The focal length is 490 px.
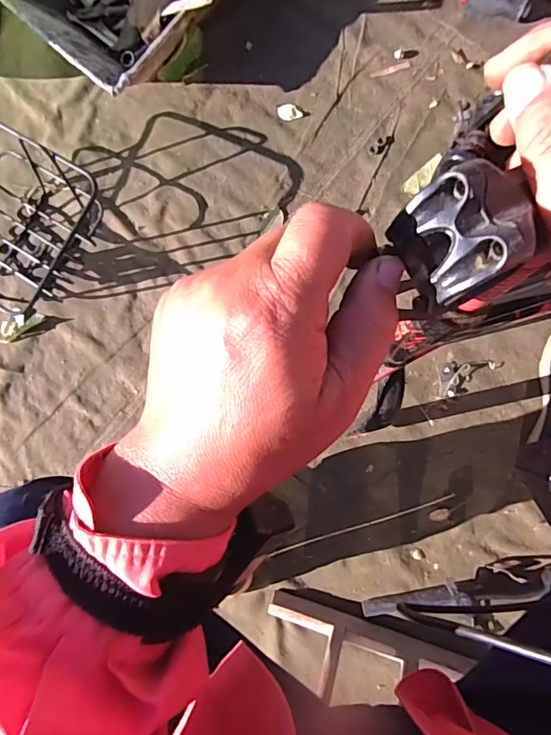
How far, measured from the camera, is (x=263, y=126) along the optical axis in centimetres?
82.9

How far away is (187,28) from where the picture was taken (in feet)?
2.635

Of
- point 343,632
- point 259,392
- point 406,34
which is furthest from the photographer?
point 406,34

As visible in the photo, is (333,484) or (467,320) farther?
(333,484)

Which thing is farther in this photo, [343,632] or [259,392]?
[343,632]

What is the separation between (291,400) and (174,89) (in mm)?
843

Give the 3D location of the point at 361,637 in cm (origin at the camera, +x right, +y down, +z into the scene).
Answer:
(12.6, 39.9, 70.1)

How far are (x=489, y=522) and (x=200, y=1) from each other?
86.6 centimetres

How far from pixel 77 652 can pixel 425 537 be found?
641 mm

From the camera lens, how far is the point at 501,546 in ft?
2.306

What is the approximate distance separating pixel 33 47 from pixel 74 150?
20.9 centimetres

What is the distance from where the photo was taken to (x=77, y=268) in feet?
2.749

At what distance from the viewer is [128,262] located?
84.4 centimetres

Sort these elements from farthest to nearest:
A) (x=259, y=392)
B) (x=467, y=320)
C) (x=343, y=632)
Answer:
(x=343, y=632) > (x=467, y=320) > (x=259, y=392)

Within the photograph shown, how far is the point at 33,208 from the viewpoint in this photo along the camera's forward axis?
858mm

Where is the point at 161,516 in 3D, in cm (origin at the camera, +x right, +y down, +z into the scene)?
(-4.5, 5.9, 18.8)

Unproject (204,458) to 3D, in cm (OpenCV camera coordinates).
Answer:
(-2.7, 3.6, 18.5)

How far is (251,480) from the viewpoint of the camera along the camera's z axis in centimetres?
19.1

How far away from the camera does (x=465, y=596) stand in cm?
69.3

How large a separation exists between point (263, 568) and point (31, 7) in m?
0.963

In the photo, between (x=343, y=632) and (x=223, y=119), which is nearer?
(x=343, y=632)

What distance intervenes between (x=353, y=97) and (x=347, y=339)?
2.514 feet

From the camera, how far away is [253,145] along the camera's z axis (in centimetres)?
82.8
